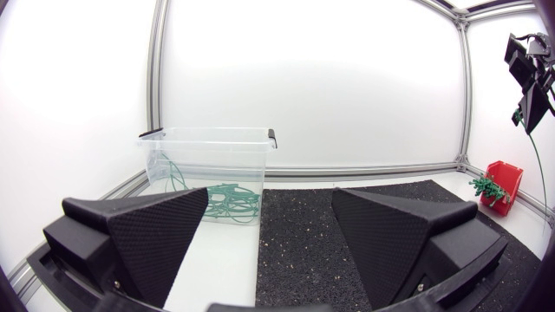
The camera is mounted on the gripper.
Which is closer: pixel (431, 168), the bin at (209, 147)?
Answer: The bin at (209, 147).
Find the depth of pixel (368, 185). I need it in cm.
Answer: About 56.1 cm from the camera.
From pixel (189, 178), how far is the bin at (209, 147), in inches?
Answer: Looks like 3.3 in.
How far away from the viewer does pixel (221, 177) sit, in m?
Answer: Roughly 0.343 m.
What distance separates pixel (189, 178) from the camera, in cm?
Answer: That's 34.6 cm.
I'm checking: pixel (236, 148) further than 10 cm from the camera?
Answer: yep
